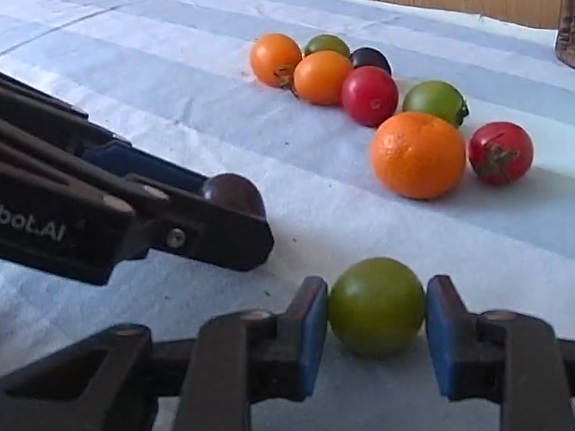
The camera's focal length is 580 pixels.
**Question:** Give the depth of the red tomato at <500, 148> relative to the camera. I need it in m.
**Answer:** 0.236 meters or so.

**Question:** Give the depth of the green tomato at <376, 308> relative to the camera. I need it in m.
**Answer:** 0.135 meters or so.

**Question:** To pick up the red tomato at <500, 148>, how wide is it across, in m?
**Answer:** The red tomato at <500, 148>: about 0.028 meters.

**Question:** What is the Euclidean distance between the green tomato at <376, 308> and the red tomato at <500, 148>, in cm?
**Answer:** They're about 12.1 centimeters apart.

